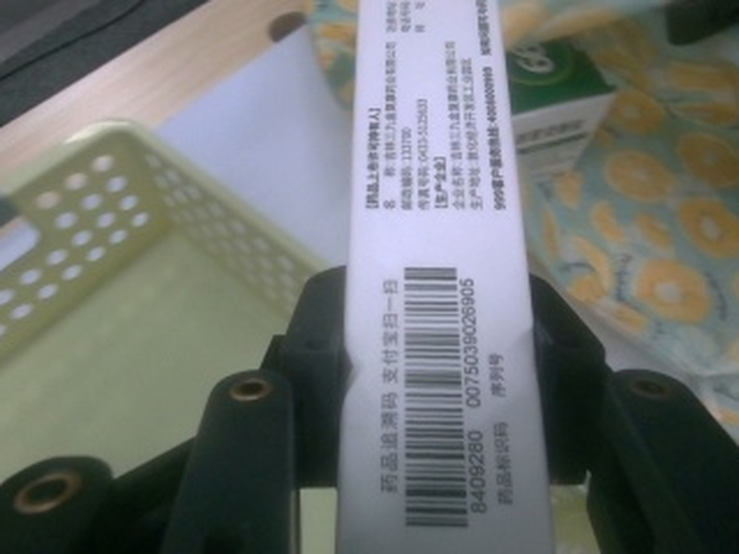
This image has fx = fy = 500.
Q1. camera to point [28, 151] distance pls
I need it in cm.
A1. 35.8

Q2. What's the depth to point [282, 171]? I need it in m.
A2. 0.336

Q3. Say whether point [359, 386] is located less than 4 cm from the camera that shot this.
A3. nope

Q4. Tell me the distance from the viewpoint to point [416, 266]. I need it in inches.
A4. 2.9

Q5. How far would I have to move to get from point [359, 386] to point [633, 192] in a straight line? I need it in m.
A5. 0.335

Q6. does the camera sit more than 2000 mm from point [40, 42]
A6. nope

